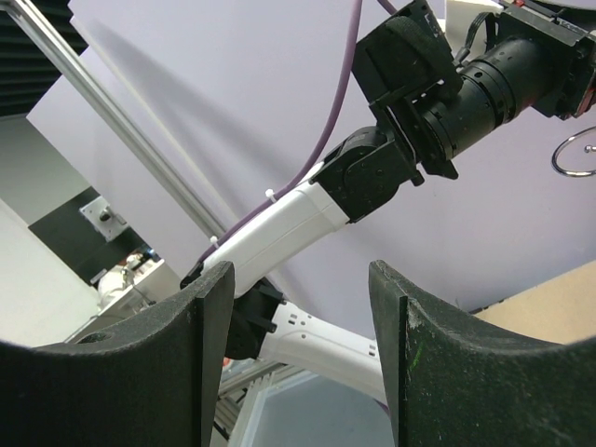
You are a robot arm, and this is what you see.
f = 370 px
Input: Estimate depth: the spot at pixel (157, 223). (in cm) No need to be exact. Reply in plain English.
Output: Maybe 93 centimeters.
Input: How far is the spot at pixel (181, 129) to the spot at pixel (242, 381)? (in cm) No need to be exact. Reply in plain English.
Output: Close to 72 centimeters.
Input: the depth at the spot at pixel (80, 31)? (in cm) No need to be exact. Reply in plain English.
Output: Around 71 centimeters.
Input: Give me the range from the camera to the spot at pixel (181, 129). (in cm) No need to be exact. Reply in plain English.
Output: Looks like 74 centimeters.
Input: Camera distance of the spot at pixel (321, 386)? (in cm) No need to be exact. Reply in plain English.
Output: 81 centimeters.
